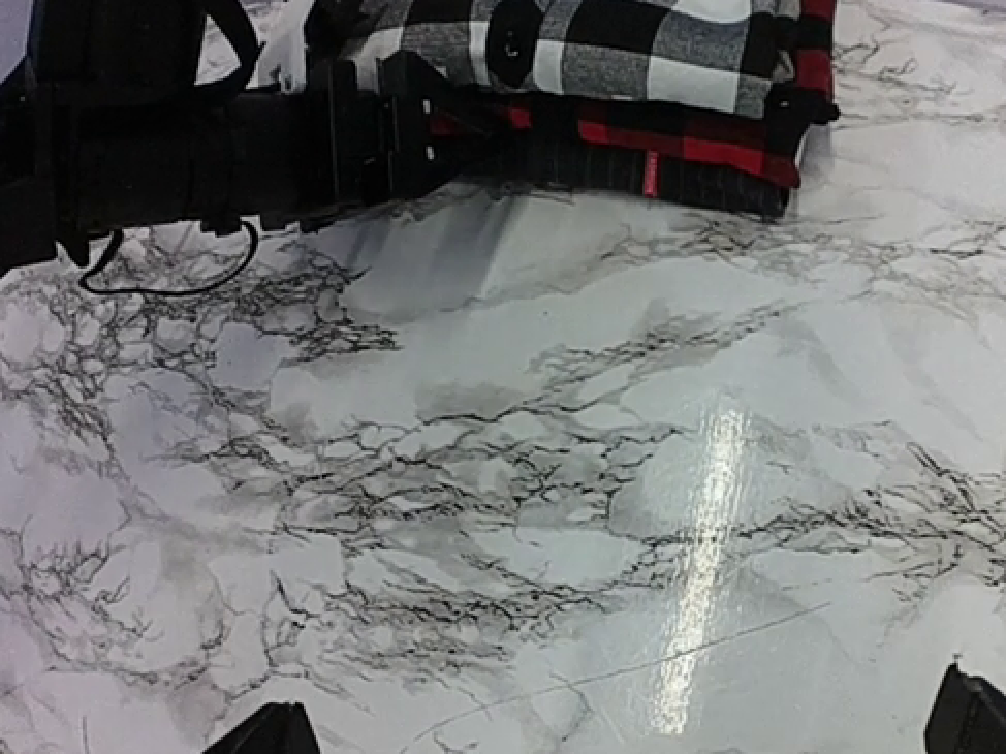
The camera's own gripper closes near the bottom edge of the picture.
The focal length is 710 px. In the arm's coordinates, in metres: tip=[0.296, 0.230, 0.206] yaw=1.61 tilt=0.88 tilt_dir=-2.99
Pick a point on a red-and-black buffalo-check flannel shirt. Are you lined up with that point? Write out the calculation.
Red-and-black buffalo-check flannel shirt: at (693, 149)
Spot straight below the gripper: (674, 710)
Error right in the image ≈ 0.024 m
Error up in the image ≈ 0.242 m
Image right, in the arm's axes = (cos(yaw), sin(yaw)) = (cos(1.61), sin(1.61)) = (-0.039, 0.999)
Image up, in the arm's axes = (-sin(yaw), cos(yaw)) = (-0.999, -0.039)
Move = error right * image right + error up * image up = 0.024 * (-0.039, 0.999) + 0.242 * (-0.999, -0.039) = (-0.243, 0.015) m
Target = tip + move = (0.296, 0.230) + (-0.243, 0.015) = (0.053, 0.245) m
Distance to move = sqrt((-0.243)^2 + 0.015^2) = 0.243 m
Lined up (within 0.02 m)? 0.243 >= 0.02, so no
